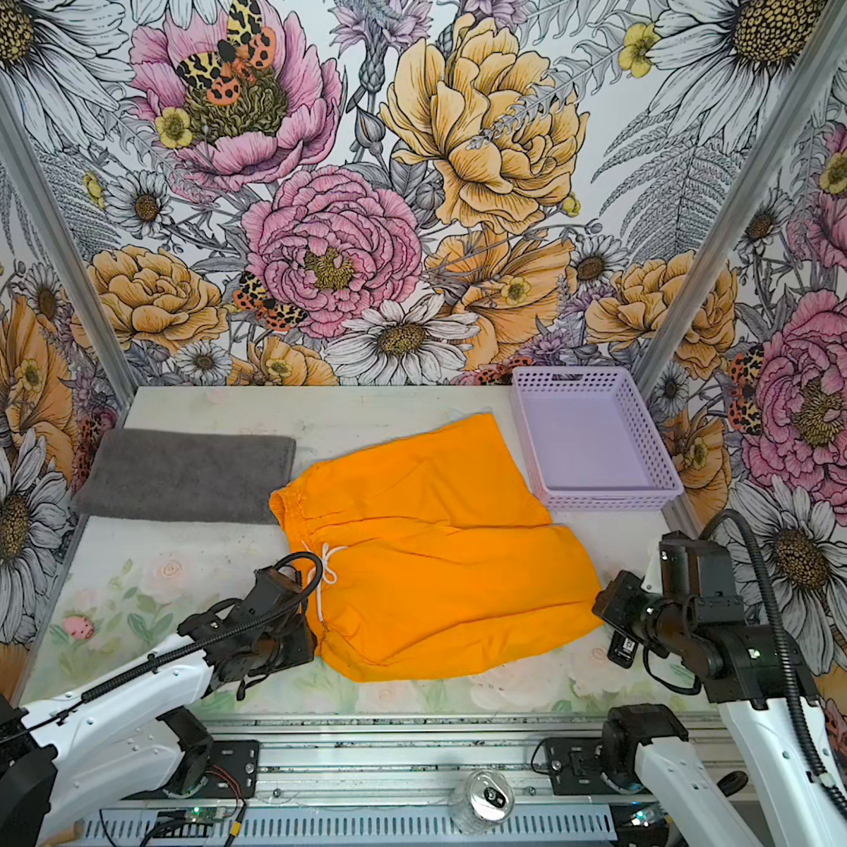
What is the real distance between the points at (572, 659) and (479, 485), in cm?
35.2
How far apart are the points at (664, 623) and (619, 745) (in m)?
0.199
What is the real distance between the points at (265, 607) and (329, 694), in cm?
25.0
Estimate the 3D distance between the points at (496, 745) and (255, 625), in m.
0.415
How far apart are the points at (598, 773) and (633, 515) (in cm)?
46.1
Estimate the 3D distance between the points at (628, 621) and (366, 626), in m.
0.390
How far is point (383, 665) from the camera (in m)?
0.817
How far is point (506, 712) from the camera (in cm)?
80.9
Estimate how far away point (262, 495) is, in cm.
101.5
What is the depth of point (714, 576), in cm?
54.3
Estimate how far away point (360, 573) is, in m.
0.929
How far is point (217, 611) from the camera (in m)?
0.680
